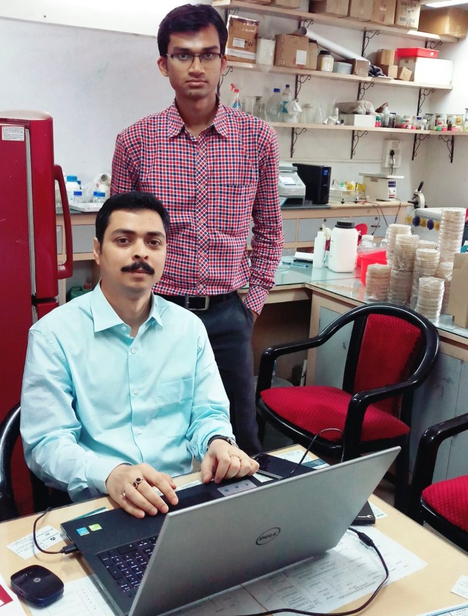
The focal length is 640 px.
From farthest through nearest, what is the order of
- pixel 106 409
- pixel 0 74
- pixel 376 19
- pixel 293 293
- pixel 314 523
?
pixel 376 19 > pixel 0 74 > pixel 293 293 > pixel 106 409 > pixel 314 523

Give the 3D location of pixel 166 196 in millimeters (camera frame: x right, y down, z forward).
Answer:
(-223, -371, 2123)

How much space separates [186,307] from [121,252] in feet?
2.30

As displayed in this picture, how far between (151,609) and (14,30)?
4.09 metres

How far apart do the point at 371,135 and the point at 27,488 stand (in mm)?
4942

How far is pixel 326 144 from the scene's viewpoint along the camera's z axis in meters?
5.80

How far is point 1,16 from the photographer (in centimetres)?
400

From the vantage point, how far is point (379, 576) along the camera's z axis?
1.04m

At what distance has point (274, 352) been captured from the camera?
2447 mm

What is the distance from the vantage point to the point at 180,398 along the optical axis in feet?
4.95

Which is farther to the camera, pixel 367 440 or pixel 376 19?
pixel 376 19

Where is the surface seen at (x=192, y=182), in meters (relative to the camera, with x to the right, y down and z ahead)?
(-0.14, -0.42, 2.13)

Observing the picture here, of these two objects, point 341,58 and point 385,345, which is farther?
point 341,58

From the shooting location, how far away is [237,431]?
2320 mm

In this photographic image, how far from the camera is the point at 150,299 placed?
1532mm

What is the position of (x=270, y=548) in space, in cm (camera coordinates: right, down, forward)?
(5, 35, 94)

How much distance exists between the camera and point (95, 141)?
4.58 m

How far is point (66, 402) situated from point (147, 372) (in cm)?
20

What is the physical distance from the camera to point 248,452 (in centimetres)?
232

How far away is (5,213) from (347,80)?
171 inches

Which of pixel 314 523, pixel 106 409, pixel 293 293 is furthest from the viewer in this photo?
pixel 293 293

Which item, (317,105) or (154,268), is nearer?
(154,268)

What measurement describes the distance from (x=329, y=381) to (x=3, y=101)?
9.30 feet
